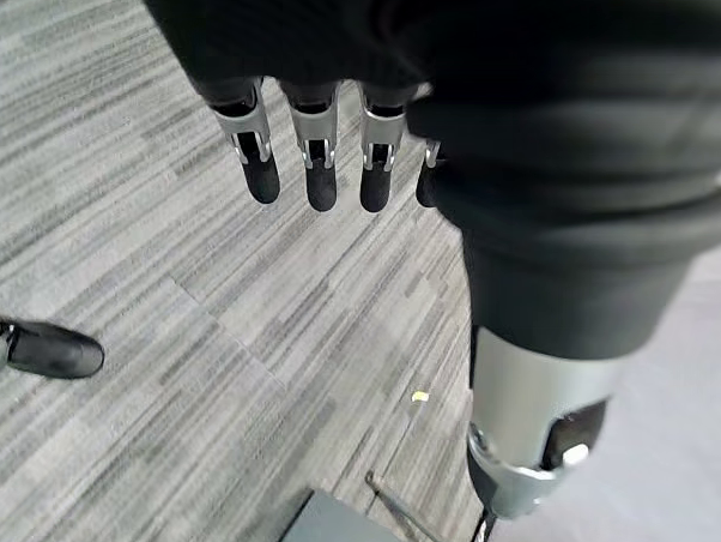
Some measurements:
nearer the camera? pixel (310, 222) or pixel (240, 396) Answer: pixel (240, 396)
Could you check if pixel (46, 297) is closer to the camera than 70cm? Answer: yep
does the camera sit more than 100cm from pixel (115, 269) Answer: nope
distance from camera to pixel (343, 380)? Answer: 75cm
